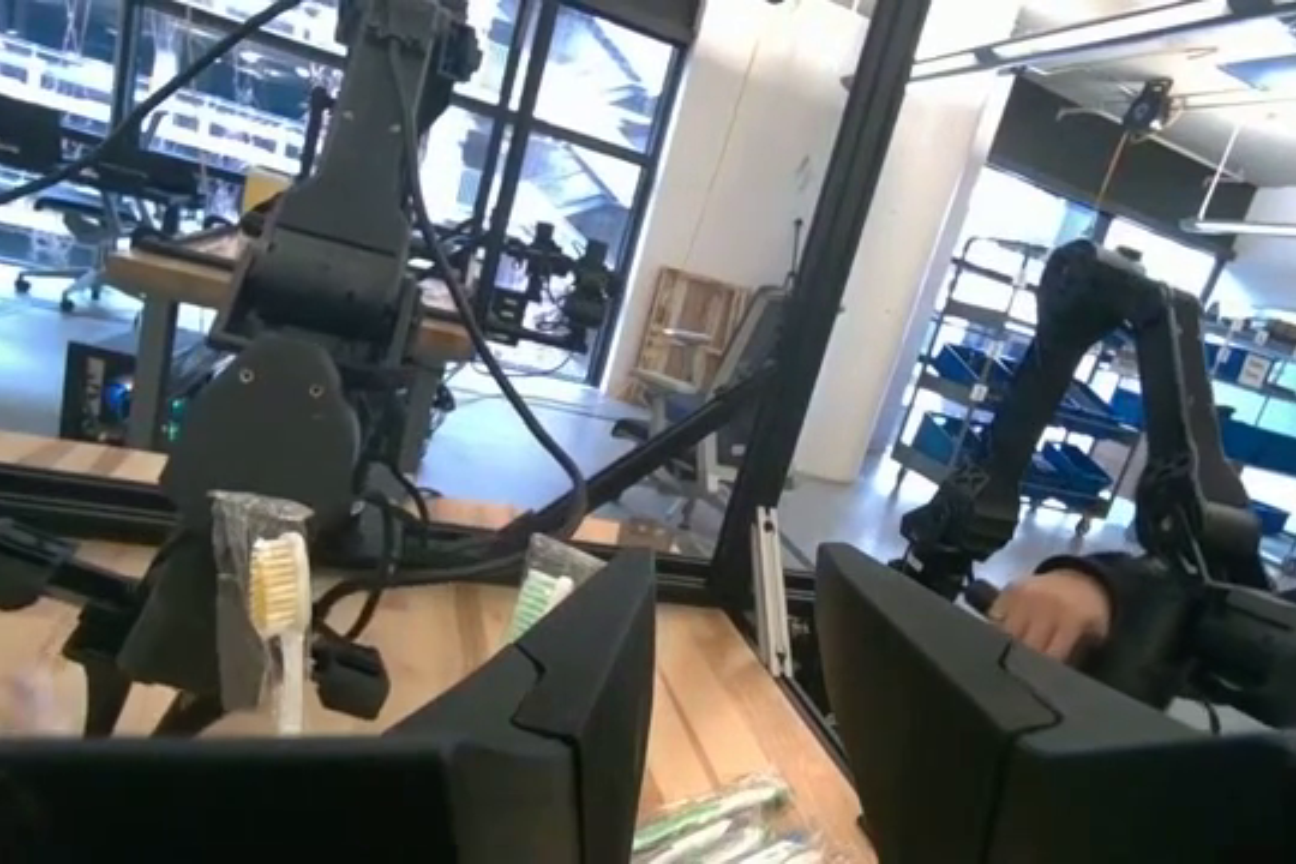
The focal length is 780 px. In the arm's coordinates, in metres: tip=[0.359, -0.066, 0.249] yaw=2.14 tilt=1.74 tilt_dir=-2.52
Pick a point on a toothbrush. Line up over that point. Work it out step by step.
Toothbrush: pixel (279, 560)
Going straight down, the gripper lands: below the image
Error right in the image ~ -0.117 m
Error up in the image ~ 0.123 m
Image right, in the arm's axes = (cos(yaw), sin(yaw)) = (cos(2.14), sin(2.14)) = (-0.539, 0.842)
Image up, in the arm's axes = (-sin(yaw), cos(yaw)) = (-0.842, -0.539)
Move = error right * image right + error up * image up = -0.117 * (-0.539, 0.842) + 0.123 * (-0.842, -0.539) = (-0.041, -0.165) m
Goal = tip + move = (0.359, -0.066) + (-0.041, -0.165) = (0.318, -0.231) m
Length of the move = sqrt((-0.041)**2 + (-0.165)**2) = 0.170 m
Lined up to begin with (within 0.02 m)? 0.170 >= 0.02, so no
